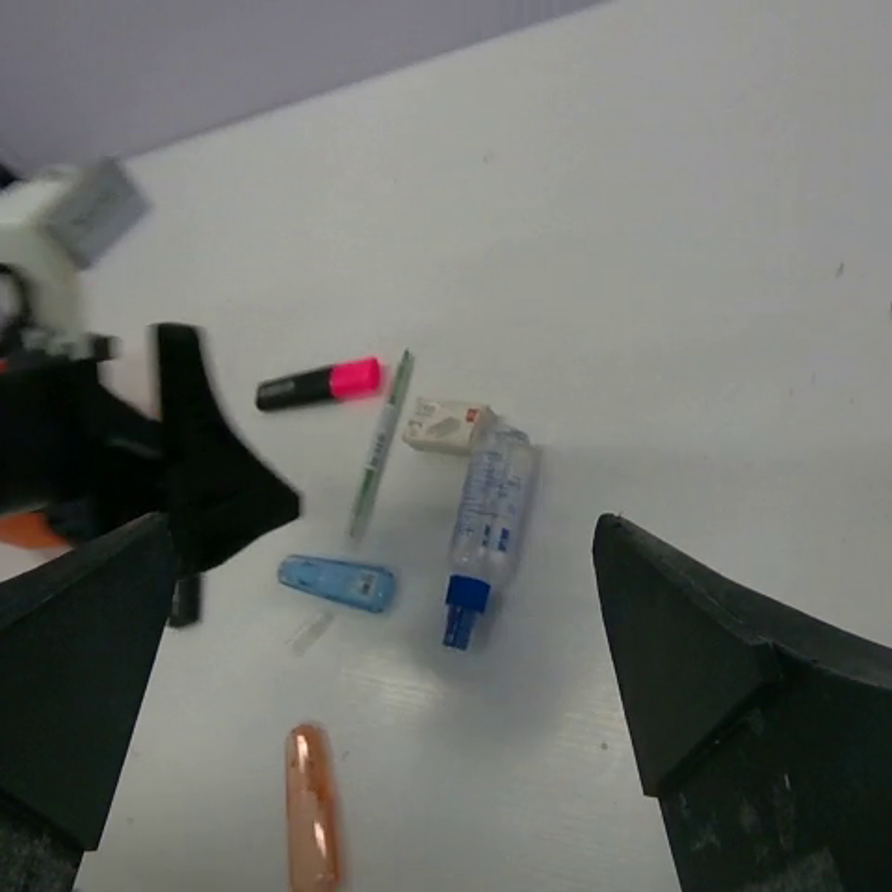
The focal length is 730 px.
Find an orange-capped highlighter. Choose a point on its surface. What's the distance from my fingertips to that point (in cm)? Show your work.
Where the fingertips would meet: at (381, 534), depth: about 14.9 cm
Orange-capped highlighter: at (313, 835), depth: about 38.7 cm
Forward = object depth - fingertip depth = 38.7 - 14.9 = 23.8 cm
Right of the fingertips: about -4.6 cm
Down from the fingertips: about 19.2 cm
Total distance = sqrt(forward^2 + right^2 + down^2) = sqrt(23.8^2 + (-4.6)^2 + 19.2^2) = 30.9 cm
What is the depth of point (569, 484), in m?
0.417
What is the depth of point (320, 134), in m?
0.691
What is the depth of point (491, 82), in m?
0.606
